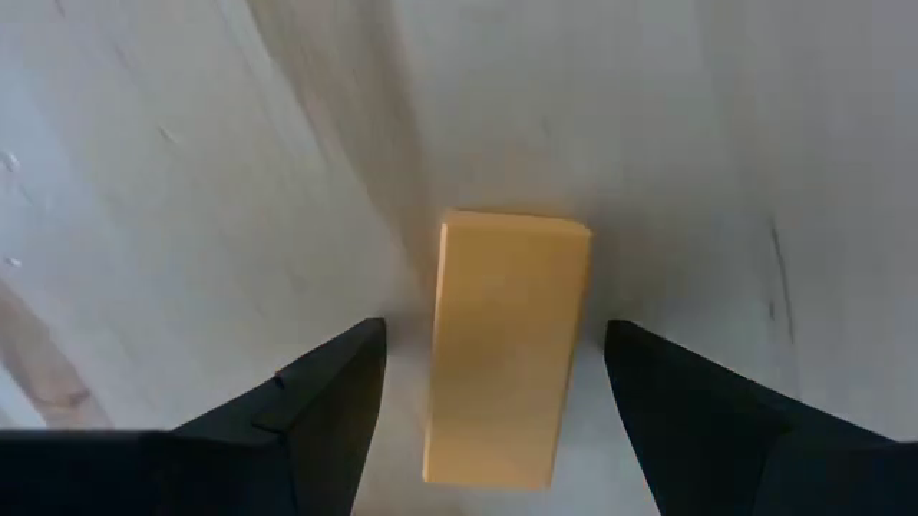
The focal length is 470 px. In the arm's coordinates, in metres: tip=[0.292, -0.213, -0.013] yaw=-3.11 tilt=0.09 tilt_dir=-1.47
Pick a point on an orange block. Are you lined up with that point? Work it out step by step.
Orange block: pixel (514, 257)
Spot straight below the gripper: (505, 343)
Offset right in the image ≈ 0.000 m
Offset up in the image ≈ 0.025 m
Image right, in the arm's axes = (cos(yaw), sin(yaw)) = (cos(-3.11), sin(-3.11)) = (-1.000, -0.032)
Image up, in the arm's axes = (-sin(yaw), cos(yaw)) = (0.032, -1.000)
Move = offset right * image right + offset up * image up = 0.000 * (-1.000, -0.032) + 0.025 * (0.032, -1.000) = (0.001, -0.025) m
Goal = tip + move = (0.292, -0.213) + (0.001, -0.025) = (0.293, -0.238) m
Length of the move = sqrt(0.001^2 + (-0.025)^2) = 0.025 m
Lined up (within 0.02 m)? 0.025 >= 0.02, so no
